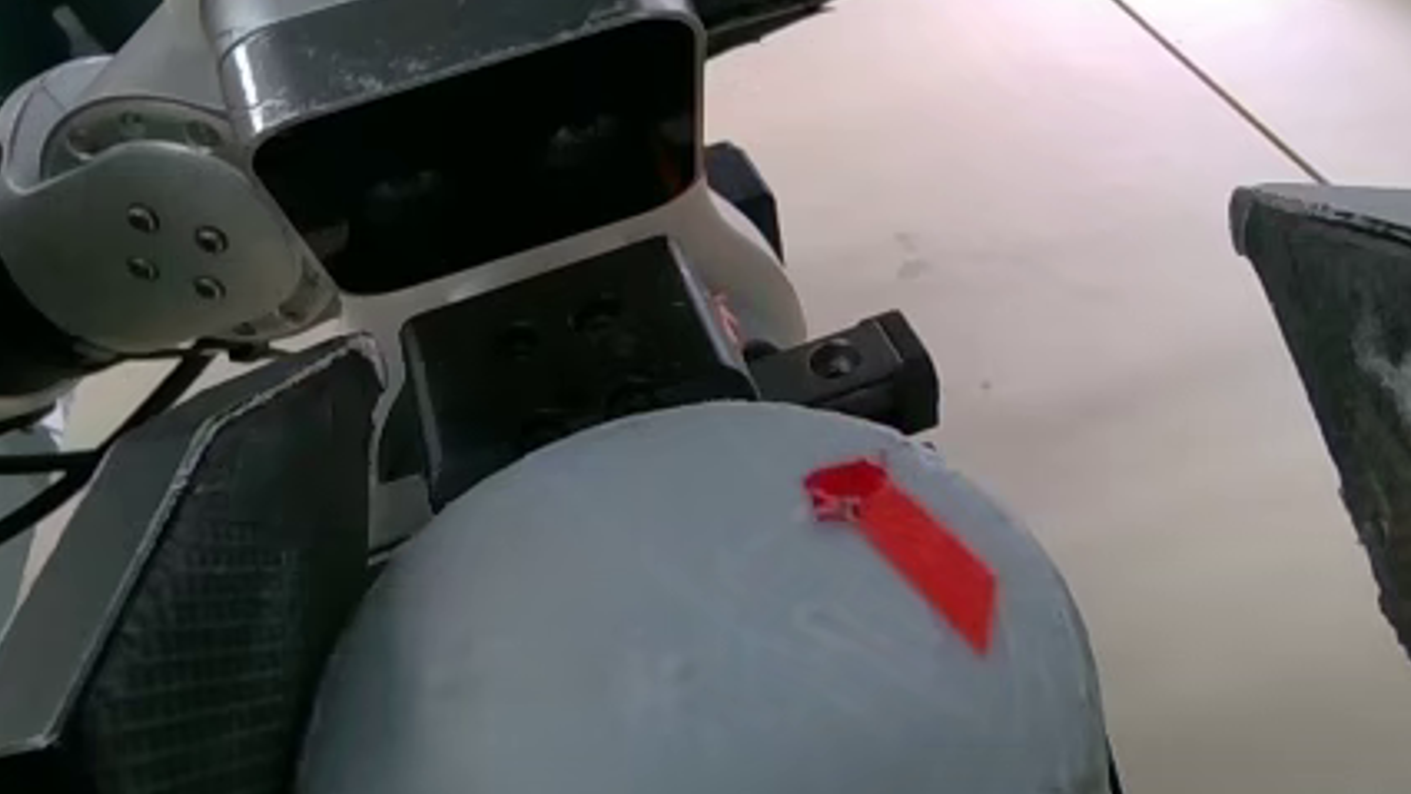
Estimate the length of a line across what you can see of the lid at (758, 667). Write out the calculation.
Physical span ≈ 4.9 cm
Edge pixels: (308, 722), (1083, 629)
Span in pixels = √((1083 − 308)² + (722 − 629)²) = 781 px
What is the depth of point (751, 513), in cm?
8.7
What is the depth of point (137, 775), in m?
0.063
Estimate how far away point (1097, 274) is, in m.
0.377
